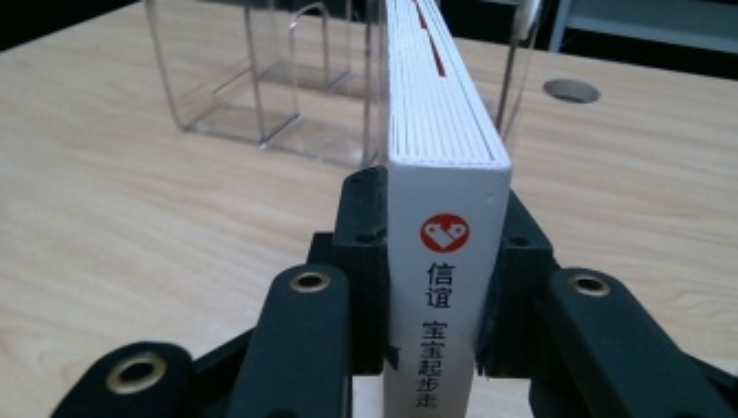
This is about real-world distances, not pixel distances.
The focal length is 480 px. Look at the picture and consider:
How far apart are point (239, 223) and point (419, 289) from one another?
228mm

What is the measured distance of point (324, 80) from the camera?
41.7 cm

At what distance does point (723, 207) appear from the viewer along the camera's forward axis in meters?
0.294

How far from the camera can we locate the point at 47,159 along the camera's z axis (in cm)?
34.3

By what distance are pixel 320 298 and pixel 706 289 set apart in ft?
0.836

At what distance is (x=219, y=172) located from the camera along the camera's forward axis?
0.328m

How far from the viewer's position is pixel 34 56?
1.599ft

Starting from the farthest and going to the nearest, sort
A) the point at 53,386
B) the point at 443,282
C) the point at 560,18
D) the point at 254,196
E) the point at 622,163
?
the point at 560,18, the point at 622,163, the point at 254,196, the point at 53,386, the point at 443,282

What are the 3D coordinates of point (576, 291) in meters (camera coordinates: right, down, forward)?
(0.031, 0.012, 0.070)

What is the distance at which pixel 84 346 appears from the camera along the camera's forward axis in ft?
0.735

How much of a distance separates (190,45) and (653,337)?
367 millimetres

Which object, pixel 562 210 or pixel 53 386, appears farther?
pixel 562 210

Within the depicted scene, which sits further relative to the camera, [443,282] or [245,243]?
[245,243]

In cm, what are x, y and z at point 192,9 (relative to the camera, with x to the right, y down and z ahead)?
(-12.9, -14.6, 34.8)

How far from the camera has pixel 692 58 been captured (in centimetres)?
163.5

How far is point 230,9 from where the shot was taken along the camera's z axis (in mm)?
387

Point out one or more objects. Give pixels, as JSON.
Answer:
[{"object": "clear plastic divider rack", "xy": [280, 51]}]

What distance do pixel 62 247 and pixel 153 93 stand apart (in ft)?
0.627
